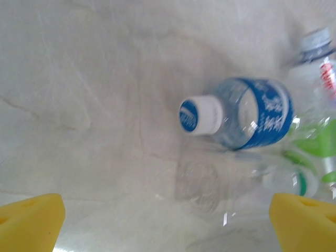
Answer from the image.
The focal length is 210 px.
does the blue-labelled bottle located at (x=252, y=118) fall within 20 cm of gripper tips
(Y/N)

Y

